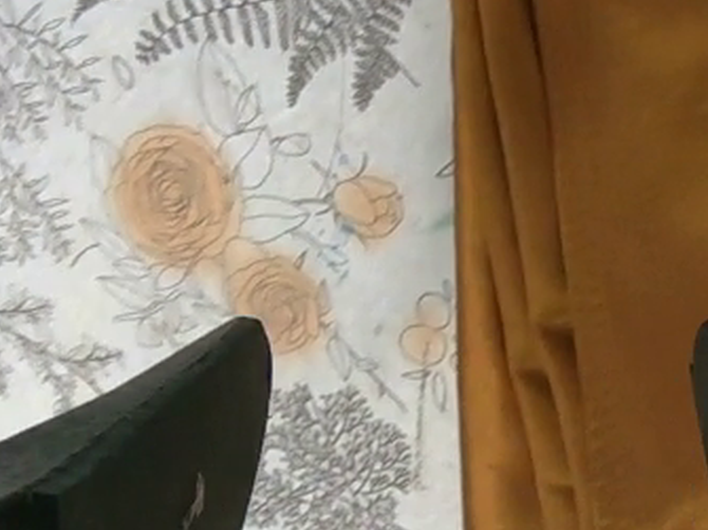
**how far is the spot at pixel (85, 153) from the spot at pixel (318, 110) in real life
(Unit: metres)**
About 0.072 metres.

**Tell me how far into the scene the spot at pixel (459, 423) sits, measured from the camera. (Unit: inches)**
Approximately 9.2 inches.

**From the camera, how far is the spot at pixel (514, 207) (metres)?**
0.203 metres or so.

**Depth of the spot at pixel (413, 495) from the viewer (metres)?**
0.253 metres or so.

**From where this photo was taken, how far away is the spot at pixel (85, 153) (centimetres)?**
I'd estimate 26.6 centimetres.

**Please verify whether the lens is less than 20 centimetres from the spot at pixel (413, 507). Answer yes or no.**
No

